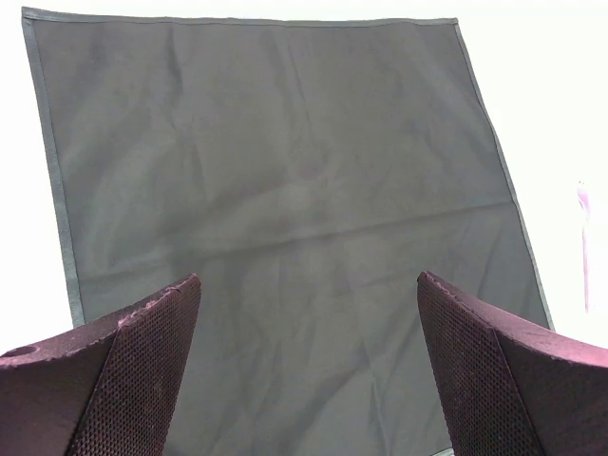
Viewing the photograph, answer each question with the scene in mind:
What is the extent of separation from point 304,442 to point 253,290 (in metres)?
0.140

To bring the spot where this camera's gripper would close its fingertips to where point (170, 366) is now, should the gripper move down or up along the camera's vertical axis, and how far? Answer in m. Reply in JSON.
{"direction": "down", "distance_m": 0.024}

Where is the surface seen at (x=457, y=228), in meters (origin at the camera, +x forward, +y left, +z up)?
(0.420, -0.168, 0.002)

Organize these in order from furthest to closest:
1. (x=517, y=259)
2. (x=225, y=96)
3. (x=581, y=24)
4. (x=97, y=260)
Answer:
1. (x=581, y=24)
2. (x=517, y=259)
3. (x=225, y=96)
4. (x=97, y=260)

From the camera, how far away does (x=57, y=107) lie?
0.310 meters

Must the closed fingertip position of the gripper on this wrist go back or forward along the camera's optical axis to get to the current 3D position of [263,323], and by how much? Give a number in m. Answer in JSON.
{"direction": "forward", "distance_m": 0.182}

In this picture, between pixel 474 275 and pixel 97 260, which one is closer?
pixel 97 260

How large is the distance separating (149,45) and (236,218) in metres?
0.183

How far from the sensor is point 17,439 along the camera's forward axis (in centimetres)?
6.1

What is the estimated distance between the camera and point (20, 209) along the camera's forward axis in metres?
0.288

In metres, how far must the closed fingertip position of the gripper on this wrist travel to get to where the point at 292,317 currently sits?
0.202

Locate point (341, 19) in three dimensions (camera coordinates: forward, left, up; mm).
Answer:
(424, -37, 242)

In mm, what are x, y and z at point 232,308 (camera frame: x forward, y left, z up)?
(325, 67, -68)

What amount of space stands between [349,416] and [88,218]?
0.285 meters

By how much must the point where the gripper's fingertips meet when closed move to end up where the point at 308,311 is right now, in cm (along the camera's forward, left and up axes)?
(19.8, -0.1, -5.7)

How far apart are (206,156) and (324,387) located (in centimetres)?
23.7

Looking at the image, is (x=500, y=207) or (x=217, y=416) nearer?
(x=217, y=416)

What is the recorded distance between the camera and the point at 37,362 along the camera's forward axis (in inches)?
2.52

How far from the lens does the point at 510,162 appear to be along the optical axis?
0.466 meters

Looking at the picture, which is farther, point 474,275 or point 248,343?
point 474,275

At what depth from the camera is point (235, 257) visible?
33.4cm

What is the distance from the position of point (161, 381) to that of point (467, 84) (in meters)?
0.490

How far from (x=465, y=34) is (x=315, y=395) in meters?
0.475

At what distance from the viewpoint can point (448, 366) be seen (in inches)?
4.50

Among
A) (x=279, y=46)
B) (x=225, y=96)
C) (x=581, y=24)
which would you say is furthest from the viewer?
(x=581, y=24)

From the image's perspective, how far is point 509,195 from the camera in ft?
1.495

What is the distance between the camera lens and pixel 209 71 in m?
0.359
